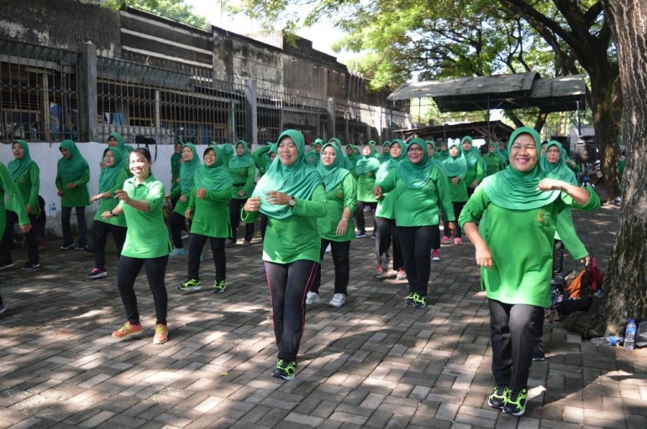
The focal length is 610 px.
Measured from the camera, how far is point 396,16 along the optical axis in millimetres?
23141

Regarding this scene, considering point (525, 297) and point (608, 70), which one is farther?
point (608, 70)

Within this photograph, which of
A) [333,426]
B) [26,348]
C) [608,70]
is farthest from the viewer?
[608,70]

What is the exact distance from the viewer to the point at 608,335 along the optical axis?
5195 mm

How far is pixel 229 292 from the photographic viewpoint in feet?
23.1

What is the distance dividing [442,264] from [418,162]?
254cm

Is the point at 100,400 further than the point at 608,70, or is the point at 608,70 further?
the point at 608,70

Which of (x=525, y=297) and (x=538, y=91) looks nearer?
(x=525, y=297)

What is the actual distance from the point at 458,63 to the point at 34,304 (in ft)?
72.6

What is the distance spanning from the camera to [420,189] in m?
6.47

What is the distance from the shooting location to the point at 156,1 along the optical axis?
13320 millimetres

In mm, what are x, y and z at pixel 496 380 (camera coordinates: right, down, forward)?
(1111, 1071, 3951)

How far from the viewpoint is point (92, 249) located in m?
9.52

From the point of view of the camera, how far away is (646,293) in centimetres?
509

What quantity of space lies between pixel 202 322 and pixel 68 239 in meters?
5.02

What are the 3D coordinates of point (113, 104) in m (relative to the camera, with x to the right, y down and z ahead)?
(-4.12, -2.15, 12.02)

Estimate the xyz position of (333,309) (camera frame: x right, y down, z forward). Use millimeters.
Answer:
(100, 981, 6344)

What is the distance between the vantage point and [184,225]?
9766mm

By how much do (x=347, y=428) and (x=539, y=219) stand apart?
5.61ft

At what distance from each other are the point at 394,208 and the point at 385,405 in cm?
353

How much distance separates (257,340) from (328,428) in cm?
178

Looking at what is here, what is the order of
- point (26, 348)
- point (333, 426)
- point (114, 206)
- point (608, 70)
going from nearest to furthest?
1. point (333, 426)
2. point (26, 348)
3. point (114, 206)
4. point (608, 70)

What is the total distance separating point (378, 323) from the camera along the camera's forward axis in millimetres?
5789
